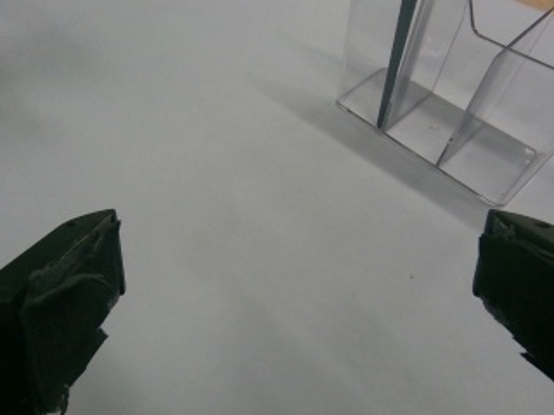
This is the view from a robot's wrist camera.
**Question:** How much distance separates the camera from the point at (537, 189) in inches?
**Answer:** 9.0

**Question:** Tell me how much more distant the point at (431, 166) is than the organiser at (494, 95). (in inches)
**Answer:** 1.8

**Question:** So how far away from us is the point at (428, 291) in this picture in inches?
**Answer:** 7.7

**Question:** Determine the distance from the organiser at (494, 95) to the point at (354, 255). (in inches)
**Answer:** 4.2

**Question:** Range to the point at (14, 61) in inches?
**Answer:** 11.9

**Question:** Can you tell me which is farther away, the point at (354, 255) or the point at (437, 379)?
**Answer:** point at (354, 255)

**Question:** I want to know how far the point at (508, 223) is from the camera. (in inches)
**Answer:** 3.2

